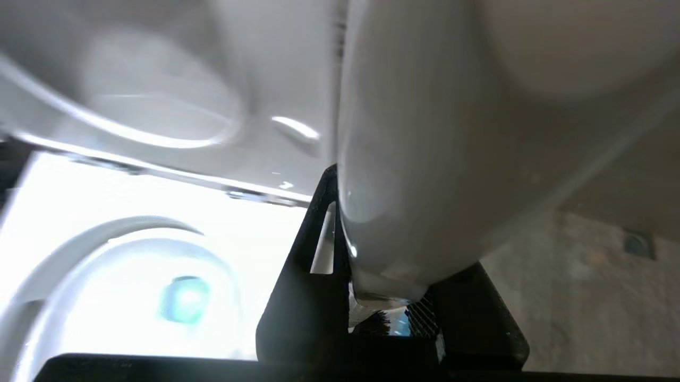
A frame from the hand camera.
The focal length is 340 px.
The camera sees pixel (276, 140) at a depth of 13.2 in.
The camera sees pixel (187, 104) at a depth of 13.6 in.
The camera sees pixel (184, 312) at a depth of 23.4 in.
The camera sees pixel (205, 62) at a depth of 11.8 in.
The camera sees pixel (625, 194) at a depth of 32.9 in.
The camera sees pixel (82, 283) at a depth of 19.2 in.
